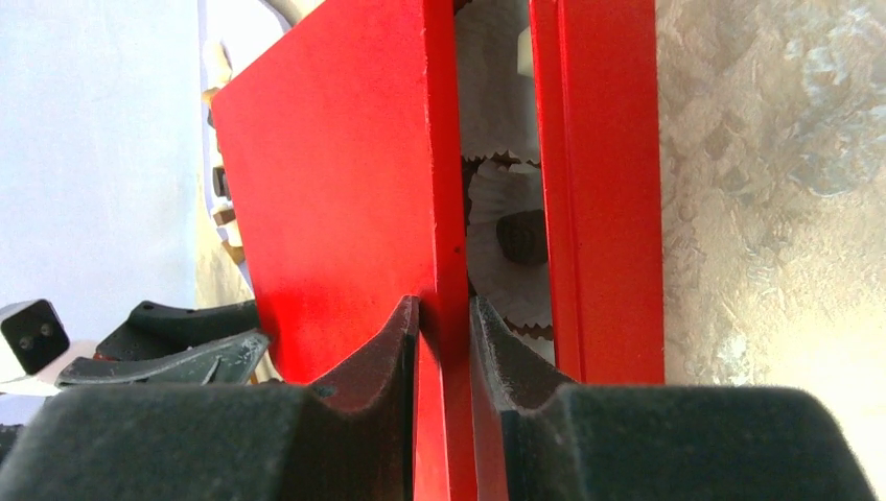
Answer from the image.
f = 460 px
**Question:** Sweeping right in the camera image, does the gripper travel away from or toward the lid?
**Answer:** away from

**Question:** In normalised coordinates running from -1 at the right edge to +1 at the left edge, is the box seen at [606, 188]'s horizontal coordinate negative or positive?
**Answer:** negative

